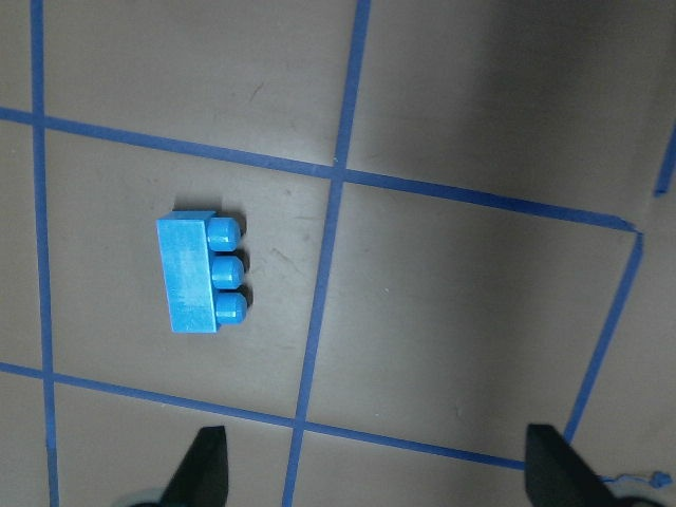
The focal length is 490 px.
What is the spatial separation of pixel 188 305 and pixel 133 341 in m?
0.09

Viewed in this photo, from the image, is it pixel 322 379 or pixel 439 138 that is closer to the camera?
pixel 439 138

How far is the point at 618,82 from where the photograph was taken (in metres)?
0.34

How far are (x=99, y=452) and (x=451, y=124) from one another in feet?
1.48

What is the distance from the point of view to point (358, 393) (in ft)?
1.45

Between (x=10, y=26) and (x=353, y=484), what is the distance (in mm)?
480

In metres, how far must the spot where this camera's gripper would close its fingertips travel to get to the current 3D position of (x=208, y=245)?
0.25

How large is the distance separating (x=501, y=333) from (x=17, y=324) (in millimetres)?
427

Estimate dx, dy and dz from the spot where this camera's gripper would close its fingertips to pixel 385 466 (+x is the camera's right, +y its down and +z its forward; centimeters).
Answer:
(3.0, 14.3, 30.5)

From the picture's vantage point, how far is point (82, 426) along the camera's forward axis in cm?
47.4

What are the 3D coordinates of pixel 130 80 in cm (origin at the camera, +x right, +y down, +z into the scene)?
(-15.6, -13.0, 36.3)

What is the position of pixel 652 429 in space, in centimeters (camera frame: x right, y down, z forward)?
(27.6, 15.4, 43.3)

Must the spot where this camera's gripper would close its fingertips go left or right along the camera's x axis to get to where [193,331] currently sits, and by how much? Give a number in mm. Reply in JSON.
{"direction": "left", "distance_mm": 131}

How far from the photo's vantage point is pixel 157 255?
410 mm

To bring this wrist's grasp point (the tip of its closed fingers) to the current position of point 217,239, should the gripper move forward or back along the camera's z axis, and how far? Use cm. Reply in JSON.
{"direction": "forward", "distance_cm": 21.1}

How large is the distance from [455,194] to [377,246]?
0.239 ft

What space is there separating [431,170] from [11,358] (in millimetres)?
415

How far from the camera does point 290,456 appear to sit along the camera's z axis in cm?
46.9

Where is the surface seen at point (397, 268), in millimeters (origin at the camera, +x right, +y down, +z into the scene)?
(46, 11, 399)

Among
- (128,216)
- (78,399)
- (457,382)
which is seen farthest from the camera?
(78,399)

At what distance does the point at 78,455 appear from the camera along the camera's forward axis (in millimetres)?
486

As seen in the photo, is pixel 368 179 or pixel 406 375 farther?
pixel 406 375

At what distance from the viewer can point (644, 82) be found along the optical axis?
1.119ft

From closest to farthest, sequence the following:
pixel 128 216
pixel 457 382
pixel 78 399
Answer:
1. pixel 128 216
2. pixel 457 382
3. pixel 78 399

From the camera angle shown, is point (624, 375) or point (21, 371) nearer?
point (624, 375)

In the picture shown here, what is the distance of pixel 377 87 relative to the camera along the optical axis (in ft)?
1.16

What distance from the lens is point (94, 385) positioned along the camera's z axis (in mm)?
457
